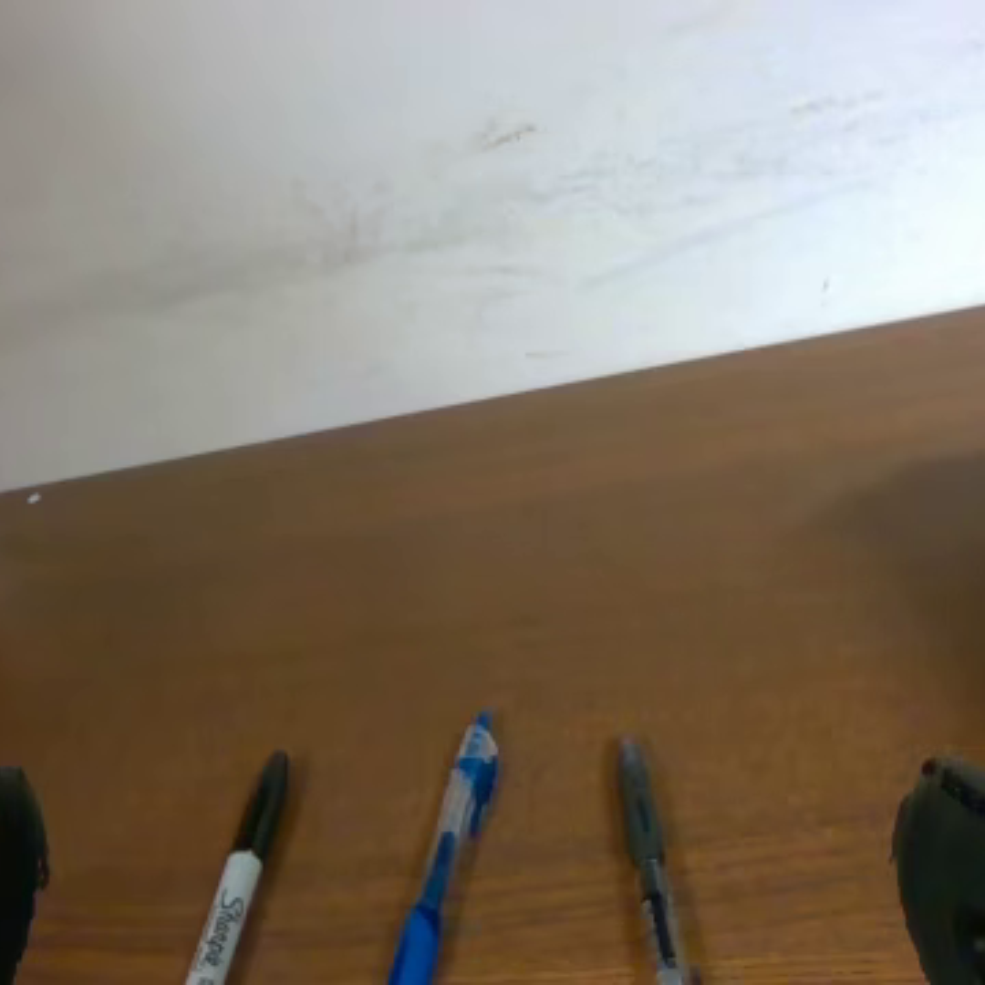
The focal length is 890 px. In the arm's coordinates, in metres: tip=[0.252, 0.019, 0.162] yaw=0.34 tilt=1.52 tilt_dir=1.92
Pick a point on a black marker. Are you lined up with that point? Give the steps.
Black marker: at (236, 893)
Spot straight below the gripper: below the image
Offset right in the image ~ -0.126 m
Offset up in the image ~ 0.132 m
Image right, in the arm's axes = (cos(yaw), sin(yaw)) = (cos(0.34), sin(0.34)) = (0.943, 0.333)
Image up, in the arm's axes = (-sin(yaw), cos(yaw)) = (-0.333, 0.943)
Move = offset right * image right + offset up * image up = -0.126 * (0.943, 0.333) + 0.132 * (-0.333, 0.943) = (-0.163, 0.083) m
Target = tip + move = (0.252, 0.019) + (-0.163, 0.083) = (0.089, 0.102) m
Length of the move = sqrt((-0.163)**2 + 0.083**2) = 0.183 m
Lined up (within 0.02 m)? 0.183 >= 0.02, so no
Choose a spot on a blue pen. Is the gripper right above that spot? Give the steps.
Blue pen: at (477, 753)
Spot straight below the gripper: below the image
Offset right in the image ~ -0.041 m
Offset up in the image ~ 0.175 m
Image right, in the arm's axes = (cos(yaw), sin(yaw)) = (cos(0.34), sin(0.34)) = (0.943, 0.333)
Image up, in the arm's axes = (-sin(yaw), cos(yaw)) = (-0.333, 0.943)
Move = offset right * image right + offset up * image up = -0.041 * (0.943, 0.333) + 0.175 * (-0.333, 0.943) = (-0.097, 0.151) m
Target = tip + move = (0.252, 0.019) + (-0.097, 0.151) = (0.155, 0.170) m
Length of the move = sqrt((-0.097)**2 + 0.151**2) = 0.179 m
Lined up (within 0.02 m)? 0.179 >= 0.02, so no
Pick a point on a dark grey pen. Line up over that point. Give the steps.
Dark grey pen: at (630, 767)
Spot straight below the gripper: below the image
Offset right in the image ~ 0.013 m
Offset up in the image ~ 0.160 m
Image right, in the arm's axes = (cos(yaw), sin(yaw)) = (cos(0.34), sin(0.34)) = (0.943, 0.333)
Image up, in the arm's axes = (-sin(yaw), cos(yaw)) = (-0.333, 0.943)
Move = offset right * image right + offset up * image up = 0.013 * (0.943, 0.333) + 0.160 * (-0.333, 0.943) = (-0.041, 0.155) m
Target = tip + move = (0.252, 0.019) + (-0.041, 0.155) = (0.211, 0.174) m
Length of the move = sqrt((-0.041)**2 + 0.155**2) = 0.160 m
Lined up before the move (within 0.02 m)? 0.160 >= 0.02, so no
